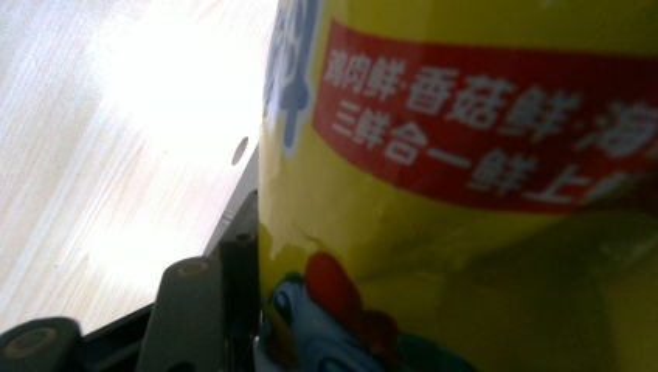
Query: How far into the scene is the bag at (466, 194), counting from the camera, in cm? Answer in JSON.
Result: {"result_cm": 5.2}
Query: what is the distance from camera to pixel (73, 166) minus the distance to pixel (463, 171)
Answer in cm. Answer in JSON.
Result: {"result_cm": 14.1}
Query: Estimate the distance from the camera to pixel (349, 296). Answer in cm. Answer in JSON.
Result: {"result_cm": 6.2}
